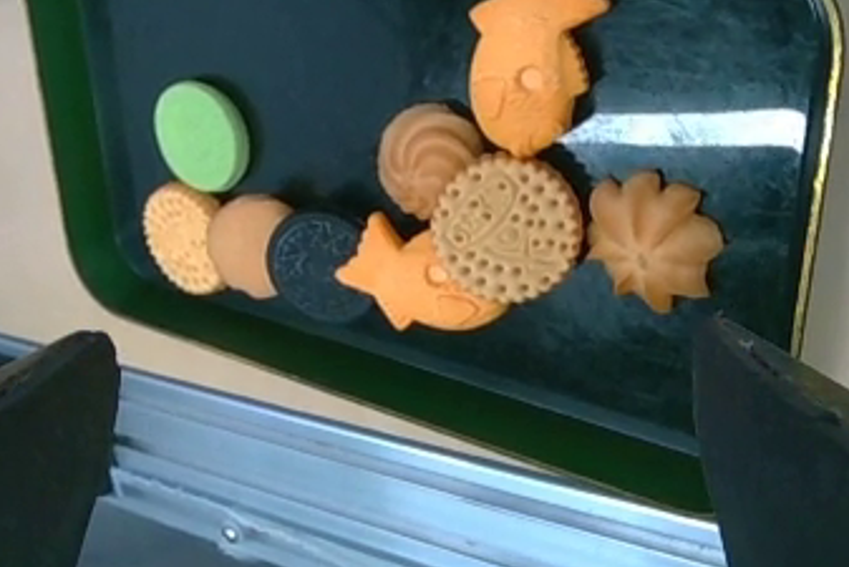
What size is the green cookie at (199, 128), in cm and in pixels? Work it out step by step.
Actual span: about 4.5 cm
Edge pixels: (184, 81), (221, 191)
Apparent span = sqrt((221 - 184)^2 + (191 - 81)^2) = 116 px
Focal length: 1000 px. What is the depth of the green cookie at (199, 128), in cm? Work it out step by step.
Depth = focal length * actual span / apparent span = 1000 * 4.5 / 116 = 38.8 cm
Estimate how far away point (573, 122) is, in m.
0.31
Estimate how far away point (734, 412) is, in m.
0.13
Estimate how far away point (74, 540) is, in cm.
13.2
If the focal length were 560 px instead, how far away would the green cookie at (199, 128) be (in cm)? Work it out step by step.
Depth = focal length * actual span / apparent span = 560 * 4.5 / 116 = 21.7 cm
